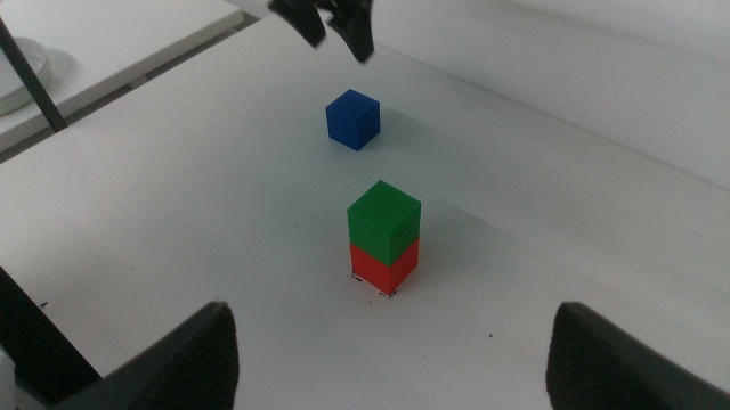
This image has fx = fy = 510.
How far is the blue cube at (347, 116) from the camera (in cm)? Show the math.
Actual span ≈ 7.6 cm
Edges: (327, 106), (378, 131)
Apparent span = √((378 - 327)² + (131 - 106)²) = 57 px
Depth = focal length × actual span / apparent span = 510 × 7.6 / 57 = 68.0 cm
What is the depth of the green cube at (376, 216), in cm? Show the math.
Actual span ≈ 6.9 cm
Edges: (354, 203), (413, 240)
Apparent span = √((413 - 354)² + (240 - 203)²) = 70 px
Depth = focal length × actual span / apparent span = 510 × 6.9 / 70 = 50.3 cm
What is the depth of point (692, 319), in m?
0.499
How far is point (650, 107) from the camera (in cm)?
62.0
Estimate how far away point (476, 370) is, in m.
0.467
